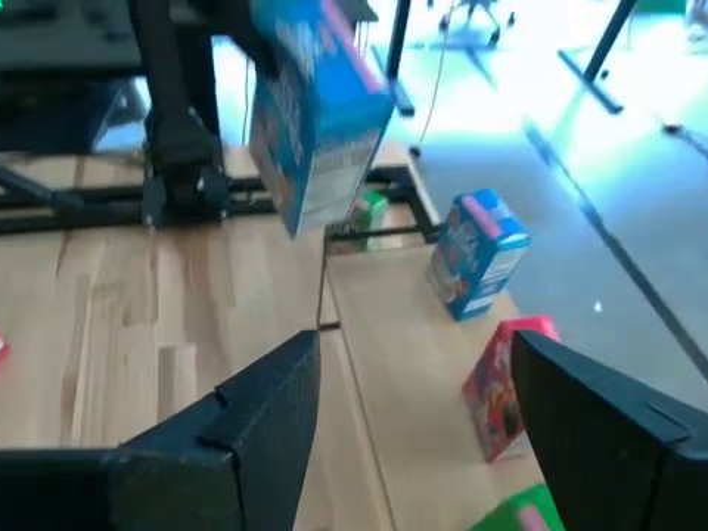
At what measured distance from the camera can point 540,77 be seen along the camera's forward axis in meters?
3.05

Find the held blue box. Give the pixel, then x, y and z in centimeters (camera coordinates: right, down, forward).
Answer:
(316, 126), at (-1.6, -6.1, 21.0)

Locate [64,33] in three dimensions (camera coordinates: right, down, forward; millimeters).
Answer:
(-565, -454, 952)

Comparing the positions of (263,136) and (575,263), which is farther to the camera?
(575,263)

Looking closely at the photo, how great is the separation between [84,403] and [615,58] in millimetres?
3941

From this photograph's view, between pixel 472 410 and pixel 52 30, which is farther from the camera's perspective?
pixel 52 30

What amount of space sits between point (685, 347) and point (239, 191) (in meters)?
1.76

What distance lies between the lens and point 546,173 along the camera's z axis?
236.5 centimetres

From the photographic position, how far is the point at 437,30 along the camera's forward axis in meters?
3.30

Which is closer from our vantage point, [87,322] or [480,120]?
[87,322]

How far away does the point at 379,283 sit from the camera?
529 millimetres

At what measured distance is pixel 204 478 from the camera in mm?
53

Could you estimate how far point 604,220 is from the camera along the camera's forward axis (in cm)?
216.1

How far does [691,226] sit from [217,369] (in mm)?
2418

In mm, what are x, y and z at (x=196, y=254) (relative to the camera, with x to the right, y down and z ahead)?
(-231, -16, 717)

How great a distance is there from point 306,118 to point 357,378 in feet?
0.96

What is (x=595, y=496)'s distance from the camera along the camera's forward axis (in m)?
0.07

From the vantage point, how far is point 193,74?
0.95 meters
